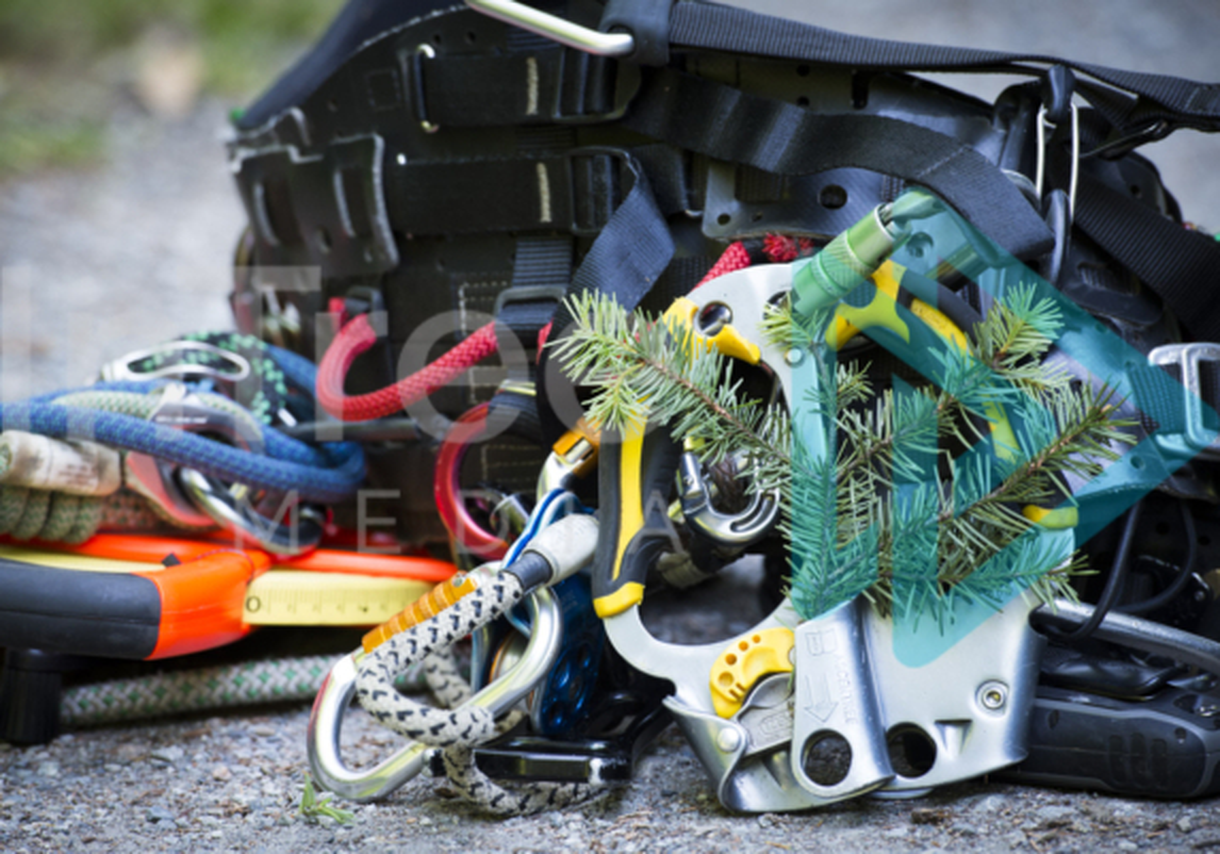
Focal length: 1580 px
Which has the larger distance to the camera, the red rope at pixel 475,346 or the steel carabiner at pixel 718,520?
red rope
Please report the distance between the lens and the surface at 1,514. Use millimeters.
675
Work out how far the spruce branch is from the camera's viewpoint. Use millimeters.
557
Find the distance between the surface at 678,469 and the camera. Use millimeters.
589
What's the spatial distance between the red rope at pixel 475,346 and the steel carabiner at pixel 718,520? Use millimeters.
166
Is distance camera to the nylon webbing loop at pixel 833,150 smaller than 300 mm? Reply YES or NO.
NO
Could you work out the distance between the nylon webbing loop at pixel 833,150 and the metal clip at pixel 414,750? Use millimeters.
274
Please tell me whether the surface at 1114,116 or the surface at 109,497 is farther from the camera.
surface at 109,497
